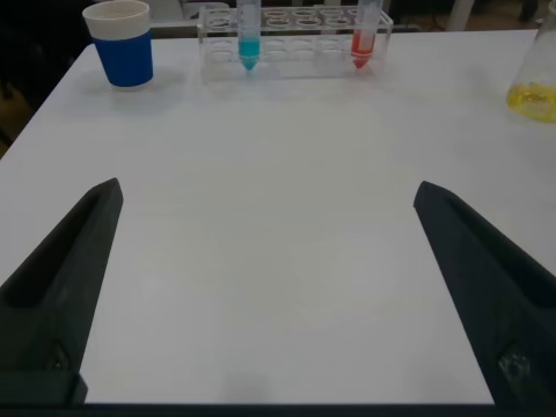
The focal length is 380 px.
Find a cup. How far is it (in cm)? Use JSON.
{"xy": [123, 50], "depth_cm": 44.0}
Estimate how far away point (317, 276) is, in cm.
26.9
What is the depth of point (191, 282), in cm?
26.8
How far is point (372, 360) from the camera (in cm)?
22.4
